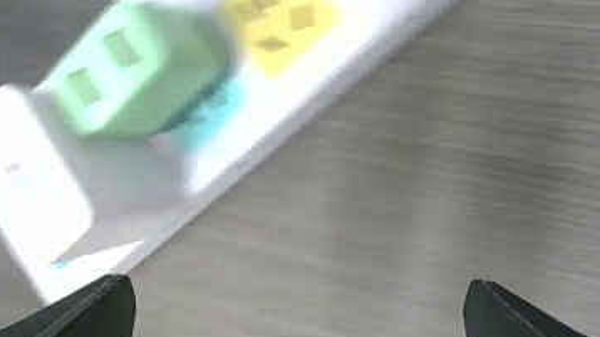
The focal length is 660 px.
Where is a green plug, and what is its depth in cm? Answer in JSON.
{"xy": [129, 67], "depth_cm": 19.4}
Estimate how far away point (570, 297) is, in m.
0.226
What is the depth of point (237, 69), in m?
0.229
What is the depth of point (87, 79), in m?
0.200
